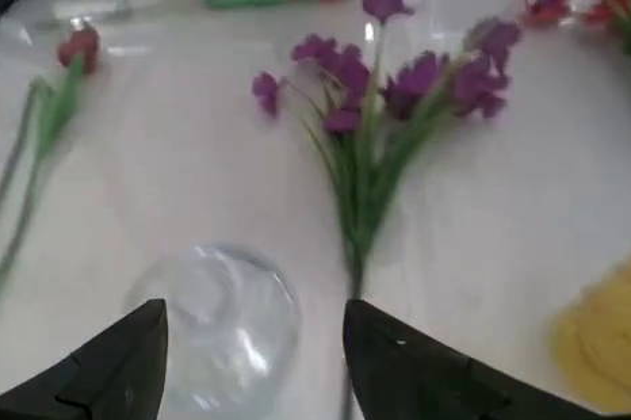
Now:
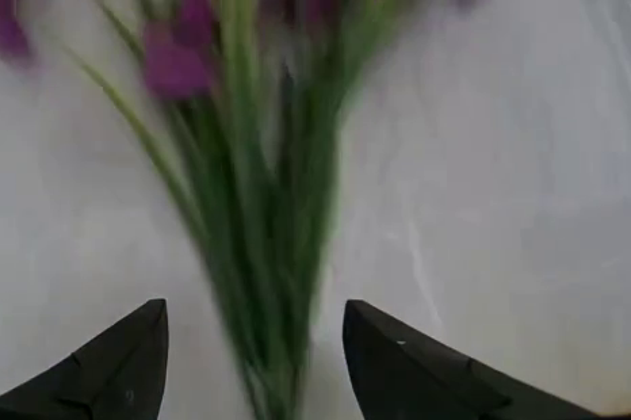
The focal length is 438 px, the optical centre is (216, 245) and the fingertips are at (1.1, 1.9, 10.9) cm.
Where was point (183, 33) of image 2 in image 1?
[345, 108]
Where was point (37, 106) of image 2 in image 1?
[271, 145]
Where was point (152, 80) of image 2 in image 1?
[327, 126]
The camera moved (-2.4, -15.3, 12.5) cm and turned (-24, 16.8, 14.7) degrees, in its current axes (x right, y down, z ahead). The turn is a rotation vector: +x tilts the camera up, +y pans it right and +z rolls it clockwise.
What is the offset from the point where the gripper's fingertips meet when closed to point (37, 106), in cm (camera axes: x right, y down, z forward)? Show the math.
Same point in image 1: (271, 145)
Lens distortion: small
With the camera's turn undone = (271, 145) rotated by (24, -16.8, -14.7) degrees = (77, -82)
Shift in y = -82 - 106 = -188 px
Pixels from centre = -82 - 245 = -327 px
Depth = (focal length · move down - pixels from centre · move ahead) / shift = (438 · (-15.3) - (-327) · 12.5) / (-188) = (-6701.4 - (-4087.5)) / (-188) = -2613.9 / (-188) = 13.9 cm
Right of the camera = (x - centre x) · depth / focal length = (37 - 216) · 13.9 / 438 = -5.7 cm
Down from the camera = (y - centre y) · depth / focal length = (106 - 245) · 13.9 / 438 = -4.4 cm
From the fingertips = (right, down, depth) - fingertips = (-5.7, -4.4, 13.9) - (1.1, 1.9, 10.9) = (-6.8, -6.3, 3.0) cm
Would closing now pinch that exact spot? no
